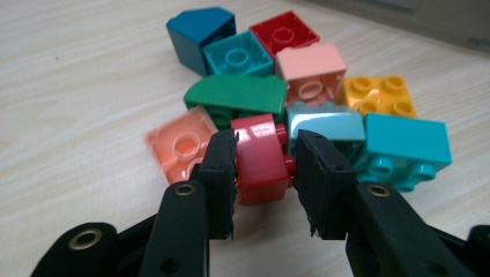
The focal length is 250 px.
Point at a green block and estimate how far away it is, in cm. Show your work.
Pixel: (235, 96)
Edge pixels: (185, 101), (283, 101)
Span in the image = 283 - 185 = 98 px
Real span ≈ 4.8 cm
Depth = focal length · real span / span in the image = 250 · 4.8 / 98 = 12.2 cm
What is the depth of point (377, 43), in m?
0.17
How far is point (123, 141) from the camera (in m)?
0.15
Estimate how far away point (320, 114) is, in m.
0.11
